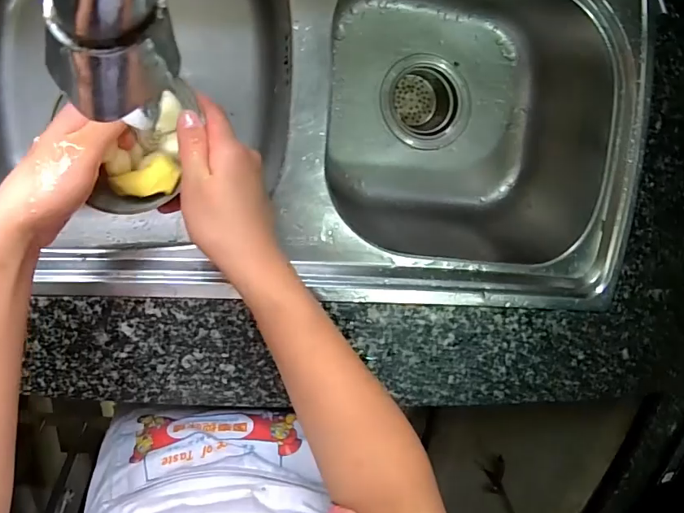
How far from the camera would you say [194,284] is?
0.389 metres

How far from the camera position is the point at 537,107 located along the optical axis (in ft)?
1.802

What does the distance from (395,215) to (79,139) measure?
0.336 meters

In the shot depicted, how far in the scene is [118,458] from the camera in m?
0.462

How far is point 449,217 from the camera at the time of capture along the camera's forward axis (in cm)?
53.6

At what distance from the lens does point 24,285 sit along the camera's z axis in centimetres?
25.8

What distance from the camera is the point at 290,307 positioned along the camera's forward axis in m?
0.317

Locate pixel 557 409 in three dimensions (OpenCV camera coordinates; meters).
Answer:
(0.406, 0.257, 0.828)

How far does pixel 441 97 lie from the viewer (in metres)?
0.588

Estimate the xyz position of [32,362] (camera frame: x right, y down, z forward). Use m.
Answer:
(-0.274, 0.091, 0.380)

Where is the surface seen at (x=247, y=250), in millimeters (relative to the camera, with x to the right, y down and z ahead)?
(-60, -4, 315)

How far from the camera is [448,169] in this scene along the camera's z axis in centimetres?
57.5

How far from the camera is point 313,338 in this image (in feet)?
1.054
